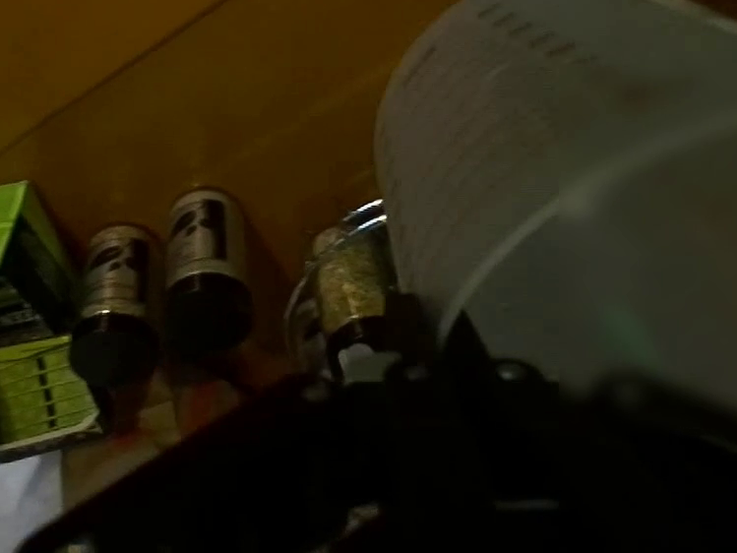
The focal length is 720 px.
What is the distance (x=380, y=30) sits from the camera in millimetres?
369

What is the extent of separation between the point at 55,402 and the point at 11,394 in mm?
27

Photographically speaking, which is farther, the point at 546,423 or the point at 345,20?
the point at 345,20

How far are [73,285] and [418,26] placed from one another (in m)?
0.240

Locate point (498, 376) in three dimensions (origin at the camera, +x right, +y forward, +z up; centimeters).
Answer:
(2.3, 13.1, -1.8)

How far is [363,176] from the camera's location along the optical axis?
1.404ft

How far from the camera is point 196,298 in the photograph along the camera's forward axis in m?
0.352

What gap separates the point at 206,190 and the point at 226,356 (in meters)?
0.132

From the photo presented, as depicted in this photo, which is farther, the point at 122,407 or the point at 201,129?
the point at 122,407

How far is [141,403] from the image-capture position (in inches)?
17.86

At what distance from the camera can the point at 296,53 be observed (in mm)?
368

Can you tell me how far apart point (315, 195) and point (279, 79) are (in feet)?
0.259

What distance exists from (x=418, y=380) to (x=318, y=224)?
1.060ft

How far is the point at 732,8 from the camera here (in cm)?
39.8

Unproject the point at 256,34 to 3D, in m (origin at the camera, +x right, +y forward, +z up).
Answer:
(-0.057, 0.358, 0.122)

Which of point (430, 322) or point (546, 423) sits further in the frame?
point (430, 322)

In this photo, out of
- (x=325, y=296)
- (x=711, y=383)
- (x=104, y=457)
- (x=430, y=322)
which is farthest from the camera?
(x=104, y=457)

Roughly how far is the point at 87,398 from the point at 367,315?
17.1 cm

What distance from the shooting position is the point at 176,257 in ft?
1.215

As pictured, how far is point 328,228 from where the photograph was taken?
1.460 feet

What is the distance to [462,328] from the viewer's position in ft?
0.493

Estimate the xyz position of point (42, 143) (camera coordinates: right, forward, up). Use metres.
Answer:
(-0.177, 0.376, 0.073)

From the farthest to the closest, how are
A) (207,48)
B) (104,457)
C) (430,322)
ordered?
1. (104,457)
2. (207,48)
3. (430,322)
